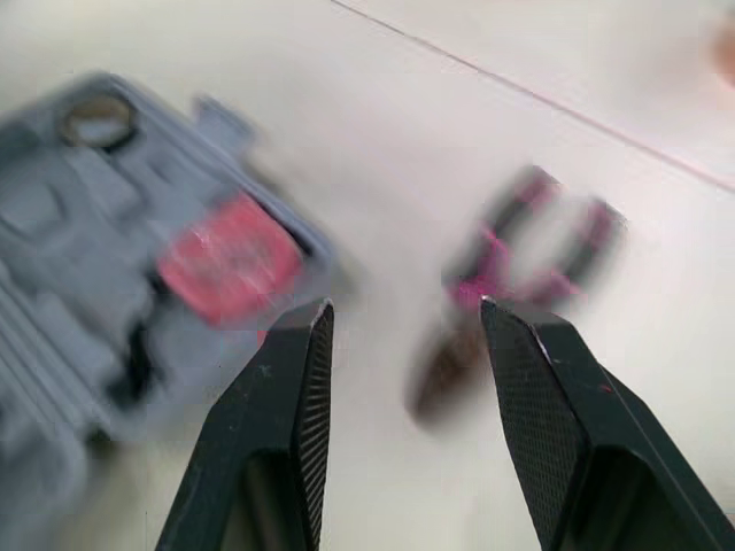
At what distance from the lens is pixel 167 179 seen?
0.24 m

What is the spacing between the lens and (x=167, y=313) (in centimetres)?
20.6

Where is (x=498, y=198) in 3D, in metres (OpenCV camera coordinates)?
(0.070, -0.043, 0.243)

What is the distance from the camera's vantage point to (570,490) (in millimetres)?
62

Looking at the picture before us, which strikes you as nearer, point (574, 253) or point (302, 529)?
point (302, 529)

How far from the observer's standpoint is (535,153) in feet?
0.85

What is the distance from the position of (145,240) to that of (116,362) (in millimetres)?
65

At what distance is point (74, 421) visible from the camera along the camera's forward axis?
0.17m

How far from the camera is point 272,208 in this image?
22.5 cm

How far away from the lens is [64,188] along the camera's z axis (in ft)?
0.79

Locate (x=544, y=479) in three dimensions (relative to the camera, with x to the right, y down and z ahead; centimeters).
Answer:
(2.7, 3.1, 6.9)

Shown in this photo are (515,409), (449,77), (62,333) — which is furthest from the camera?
(449,77)

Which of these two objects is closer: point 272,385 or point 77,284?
point 272,385

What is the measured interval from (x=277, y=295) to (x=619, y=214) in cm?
18.5

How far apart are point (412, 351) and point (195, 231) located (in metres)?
0.12

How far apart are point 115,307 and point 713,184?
0.32 metres

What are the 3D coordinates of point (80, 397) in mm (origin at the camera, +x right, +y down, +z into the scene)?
(-113, 47, 174)

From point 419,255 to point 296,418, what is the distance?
172 millimetres

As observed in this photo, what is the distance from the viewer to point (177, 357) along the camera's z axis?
19.0cm

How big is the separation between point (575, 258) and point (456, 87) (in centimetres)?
14.9

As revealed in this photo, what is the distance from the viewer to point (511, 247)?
229mm

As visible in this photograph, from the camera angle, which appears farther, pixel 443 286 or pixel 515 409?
pixel 443 286

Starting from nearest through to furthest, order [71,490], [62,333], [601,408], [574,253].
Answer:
[601,408]
[71,490]
[62,333]
[574,253]
